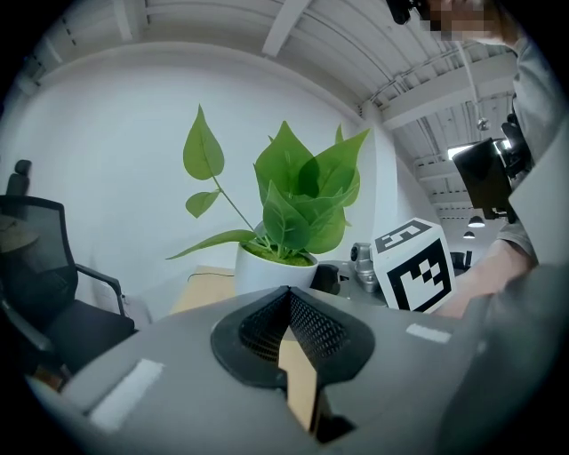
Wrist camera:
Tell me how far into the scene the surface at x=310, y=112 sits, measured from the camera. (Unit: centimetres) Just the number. 105.7
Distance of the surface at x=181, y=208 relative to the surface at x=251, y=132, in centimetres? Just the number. 69.7
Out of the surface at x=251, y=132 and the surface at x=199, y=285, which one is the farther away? surface at x=251, y=132
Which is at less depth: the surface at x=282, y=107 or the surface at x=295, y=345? surface at x=295, y=345
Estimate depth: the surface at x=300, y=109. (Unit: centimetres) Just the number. 100.6
